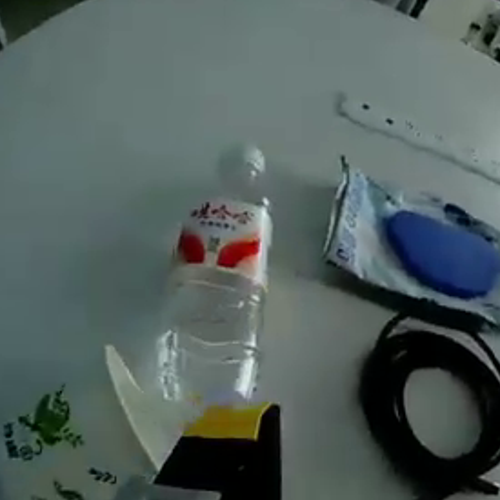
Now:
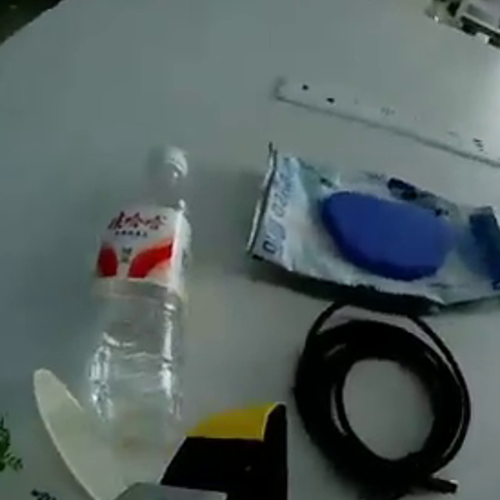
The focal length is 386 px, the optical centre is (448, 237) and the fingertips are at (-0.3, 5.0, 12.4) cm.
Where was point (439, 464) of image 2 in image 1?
[486, 467]
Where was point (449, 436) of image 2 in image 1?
[497, 442]
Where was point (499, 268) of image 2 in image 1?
out of view
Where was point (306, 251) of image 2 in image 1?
[374, 262]
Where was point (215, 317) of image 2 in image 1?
[287, 316]
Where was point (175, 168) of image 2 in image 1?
[253, 166]
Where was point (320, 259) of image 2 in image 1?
[388, 270]
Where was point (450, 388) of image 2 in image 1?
[499, 399]
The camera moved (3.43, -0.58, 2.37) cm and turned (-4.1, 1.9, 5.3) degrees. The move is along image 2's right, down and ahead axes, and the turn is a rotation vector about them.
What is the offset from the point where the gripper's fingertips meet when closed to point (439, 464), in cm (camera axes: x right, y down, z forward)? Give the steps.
Same point in image 1: (486, 467)
Lens distortion: too large to triangulate
Estimated depth ≈ 18.7 cm
Right of the camera ≈ -0.5 cm
Down from the camera ≈ 12.6 cm
From the fingertips = (right, down, depth) - fingertips = (-0.5, 12.6, 18.7) - (-0.3, 5.0, 12.4) = (-0.2, 7.6, 6.3) cm
Between the fingers? no
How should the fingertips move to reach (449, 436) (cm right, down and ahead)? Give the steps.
Same point in image 1: (497, 442)
Lens distortion: too large to triangulate
Estimated depth ≈ 20.1 cm
Right of the camera ≈ 0.1 cm
Down from the camera ≈ 11.4 cm
From the fingertips = (right, down, depth) - fingertips = (0.1, 11.4, 20.1) - (-0.3, 5.0, 12.4) = (0.4, 6.4, 7.7) cm
Between the fingers? no
